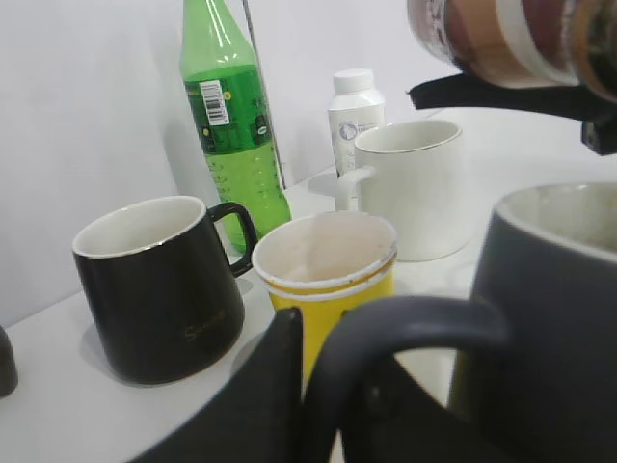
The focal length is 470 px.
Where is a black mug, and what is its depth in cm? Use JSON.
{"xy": [157, 274], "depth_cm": 26.1}
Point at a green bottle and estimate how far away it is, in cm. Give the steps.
Position in the image: (219, 69)
Edge pixels: (195, 125), (267, 108)
Size in pixels = sqrt((267 - 195)^2 + (125 - 108)^2) = 74 px
Physical size: about 5.9 cm
Distance from the camera = focal length * physical size / size in pixels = 470 * 5.9 / 74 = 37.5 cm
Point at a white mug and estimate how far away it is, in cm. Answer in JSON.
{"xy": [410, 177], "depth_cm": 33.7}
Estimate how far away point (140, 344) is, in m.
0.273
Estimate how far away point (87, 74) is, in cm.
39.3
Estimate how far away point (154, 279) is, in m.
0.261
